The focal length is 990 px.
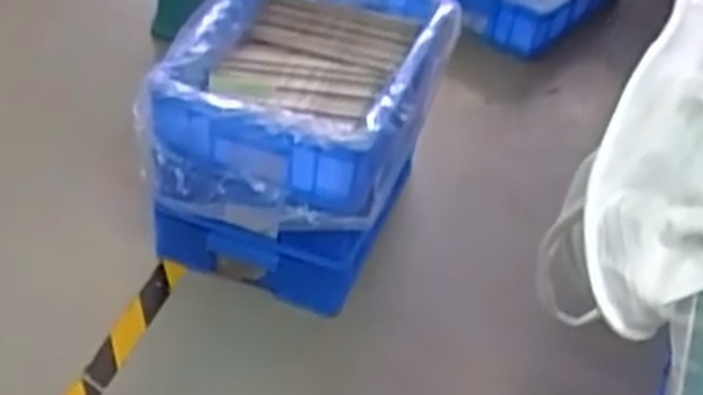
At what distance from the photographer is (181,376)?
1.532 meters

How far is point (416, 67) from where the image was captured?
1.286m

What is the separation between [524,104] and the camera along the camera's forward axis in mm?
1787

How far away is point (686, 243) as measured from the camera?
0.449m

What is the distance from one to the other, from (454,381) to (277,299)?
0.291m

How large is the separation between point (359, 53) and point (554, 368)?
1.713ft

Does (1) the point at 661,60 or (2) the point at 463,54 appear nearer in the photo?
(1) the point at 661,60

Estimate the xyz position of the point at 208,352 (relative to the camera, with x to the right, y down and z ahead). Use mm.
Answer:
(-220, 239, 1504)

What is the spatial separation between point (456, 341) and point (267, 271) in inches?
11.60

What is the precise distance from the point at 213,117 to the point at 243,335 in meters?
0.422

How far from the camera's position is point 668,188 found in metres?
0.469

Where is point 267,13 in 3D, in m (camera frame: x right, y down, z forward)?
(-0.116, -0.253, 1.374)

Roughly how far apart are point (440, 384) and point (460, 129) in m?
0.499

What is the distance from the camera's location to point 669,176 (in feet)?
1.535

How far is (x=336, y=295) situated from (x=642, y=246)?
0.942m

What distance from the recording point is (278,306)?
143.9 cm

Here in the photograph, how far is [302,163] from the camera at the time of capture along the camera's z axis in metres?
1.214

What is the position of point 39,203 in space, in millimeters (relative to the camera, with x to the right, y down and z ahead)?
(-554, 10, 1718)

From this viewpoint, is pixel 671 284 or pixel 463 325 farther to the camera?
pixel 463 325

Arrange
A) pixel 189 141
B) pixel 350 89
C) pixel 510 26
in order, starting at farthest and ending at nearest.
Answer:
1. pixel 510 26
2. pixel 350 89
3. pixel 189 141

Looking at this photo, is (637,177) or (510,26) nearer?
(637,177)

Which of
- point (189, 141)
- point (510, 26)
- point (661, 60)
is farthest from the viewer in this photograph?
point (510, 26)

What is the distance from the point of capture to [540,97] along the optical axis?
1.780m
